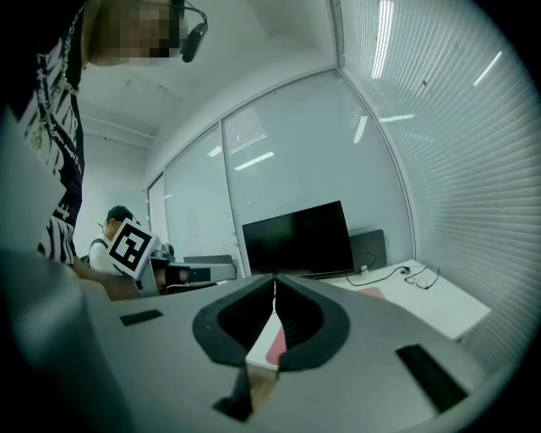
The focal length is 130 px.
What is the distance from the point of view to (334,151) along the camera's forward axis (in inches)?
30.71

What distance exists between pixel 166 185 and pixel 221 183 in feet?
4.006

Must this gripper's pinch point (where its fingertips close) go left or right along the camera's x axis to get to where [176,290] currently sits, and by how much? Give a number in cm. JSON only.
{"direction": "left", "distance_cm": 12.5}

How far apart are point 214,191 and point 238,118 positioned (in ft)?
2.558

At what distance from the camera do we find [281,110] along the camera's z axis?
93.2cm

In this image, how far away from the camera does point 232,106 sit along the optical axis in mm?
1149

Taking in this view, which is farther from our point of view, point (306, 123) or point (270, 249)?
point (306, 123)

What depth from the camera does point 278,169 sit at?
93.0cm

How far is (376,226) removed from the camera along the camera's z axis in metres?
0.674

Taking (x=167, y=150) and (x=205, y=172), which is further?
(x=167, y=150)

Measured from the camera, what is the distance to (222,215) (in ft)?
3.636

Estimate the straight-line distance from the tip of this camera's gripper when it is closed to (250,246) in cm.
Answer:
73.8

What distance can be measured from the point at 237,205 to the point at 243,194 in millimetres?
107

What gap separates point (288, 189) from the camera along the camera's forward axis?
0.898 metres

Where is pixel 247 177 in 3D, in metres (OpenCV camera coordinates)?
(-0.217, -0.291, 1.032)

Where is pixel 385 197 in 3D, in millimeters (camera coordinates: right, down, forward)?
(705, -92, 654)

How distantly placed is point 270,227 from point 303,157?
54.7 centimetres

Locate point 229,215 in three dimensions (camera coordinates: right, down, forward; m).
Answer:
(-0.382, 0.027, 1.078)

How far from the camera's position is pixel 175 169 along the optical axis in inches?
59.17

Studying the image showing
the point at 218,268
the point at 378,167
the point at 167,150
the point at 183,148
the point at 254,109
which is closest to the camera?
the point at 218,268

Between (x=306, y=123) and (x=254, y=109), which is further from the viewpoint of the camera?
(x=254, y=109)

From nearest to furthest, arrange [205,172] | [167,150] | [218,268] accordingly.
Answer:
[218,268]
[205,172]
[167,150]

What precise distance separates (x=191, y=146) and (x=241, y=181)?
102.3 centimetres

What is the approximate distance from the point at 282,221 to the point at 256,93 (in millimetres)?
1318

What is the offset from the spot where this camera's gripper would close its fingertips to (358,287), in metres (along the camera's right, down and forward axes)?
(0.459, 0.345, 0.439)

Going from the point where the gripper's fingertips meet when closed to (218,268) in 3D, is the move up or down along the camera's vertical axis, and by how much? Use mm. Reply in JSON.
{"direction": "down", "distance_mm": 31}

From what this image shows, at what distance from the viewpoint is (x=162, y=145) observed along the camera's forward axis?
1776 mm
